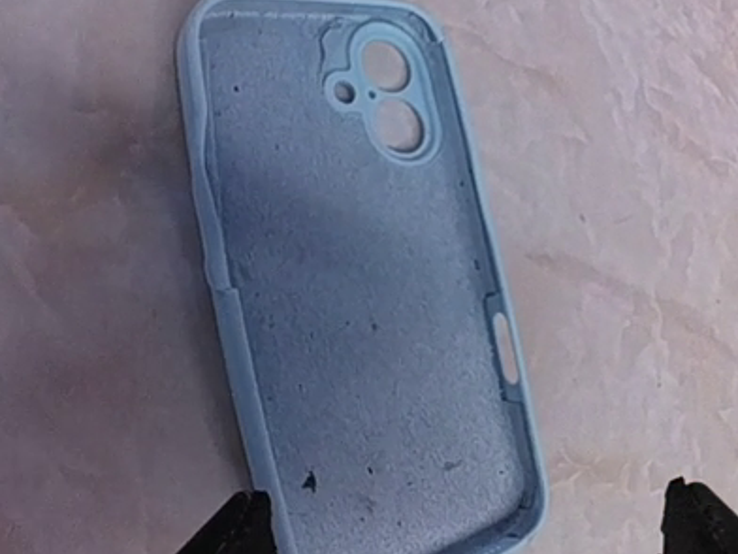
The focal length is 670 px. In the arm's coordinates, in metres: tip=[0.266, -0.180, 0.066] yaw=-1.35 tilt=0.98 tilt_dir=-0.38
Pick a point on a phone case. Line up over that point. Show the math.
Phone case: pixel (352, 266)
Where the gripper would land: (299, 482)
Offset right in the image ≈ 0.015 m
Offset up in the image ≈ 0.052 m
Image right, in the arm's axes = (cos(yaw), sin(yaw)) = (cos(-1.35), sin(-1.35)) = (0.219, -0.976)
Image up, in the arm's axes = (-sin(yaw), cos(yaw)) = (0.976, 0.219)
Move = offset right × image right + offset up × image up = 0.015 × (0.219, -0.976) + 0.052 × (0.976, 0.219) = (0.054, -0.003) m
Goal = tip + move = (0.266, -0.180) + (0.054, -0.003) = (0.320, -0.183) m
Distance to move = √(0.054² + (-0.003)²) = 0.054 m
Lined up before moving (within 0.02 m)? 0.054 ≥ 0.02, so no
